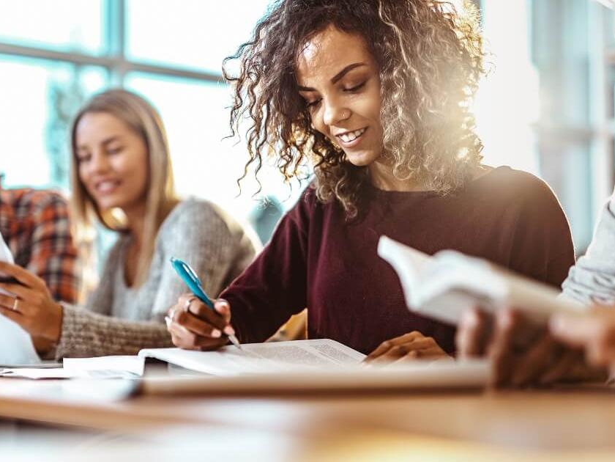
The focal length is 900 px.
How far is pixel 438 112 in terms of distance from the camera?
1501 millimetres

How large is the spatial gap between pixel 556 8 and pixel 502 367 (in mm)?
5982

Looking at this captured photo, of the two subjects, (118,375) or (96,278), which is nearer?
(118,375)

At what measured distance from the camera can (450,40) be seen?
152 cm

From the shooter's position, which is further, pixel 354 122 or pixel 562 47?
pixel 562 47

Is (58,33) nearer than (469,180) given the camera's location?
No

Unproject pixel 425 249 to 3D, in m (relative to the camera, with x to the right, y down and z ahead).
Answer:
(0.20, 0.03, 1.52)

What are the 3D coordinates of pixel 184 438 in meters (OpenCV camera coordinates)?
(-0.09, 0.15, 0.64)

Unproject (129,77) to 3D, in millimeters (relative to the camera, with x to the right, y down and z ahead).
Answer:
(-820, -709, 4156)

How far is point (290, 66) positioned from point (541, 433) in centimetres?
109

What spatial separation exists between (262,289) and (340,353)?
1.47ft

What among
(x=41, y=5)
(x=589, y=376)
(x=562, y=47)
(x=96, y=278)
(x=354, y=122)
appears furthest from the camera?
(x=562, y=47)

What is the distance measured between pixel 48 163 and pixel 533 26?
3610mm

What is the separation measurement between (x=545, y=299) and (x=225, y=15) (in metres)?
3.97

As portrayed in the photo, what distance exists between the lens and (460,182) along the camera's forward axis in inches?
59.4

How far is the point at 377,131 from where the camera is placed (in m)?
1.50

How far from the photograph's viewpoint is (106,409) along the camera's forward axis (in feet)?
2.40

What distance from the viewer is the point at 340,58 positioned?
1463 millimetres

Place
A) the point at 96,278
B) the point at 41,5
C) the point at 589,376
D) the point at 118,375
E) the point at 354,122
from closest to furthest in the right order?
the point at 589,376 → the point at 118,375 → the point at 354,122 → the point at 96,278 → the point at 41,5

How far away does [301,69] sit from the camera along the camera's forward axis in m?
1.51

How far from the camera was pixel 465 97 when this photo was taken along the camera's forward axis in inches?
61.2

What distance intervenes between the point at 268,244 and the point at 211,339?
0.45m

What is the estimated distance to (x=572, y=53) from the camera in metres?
6.27
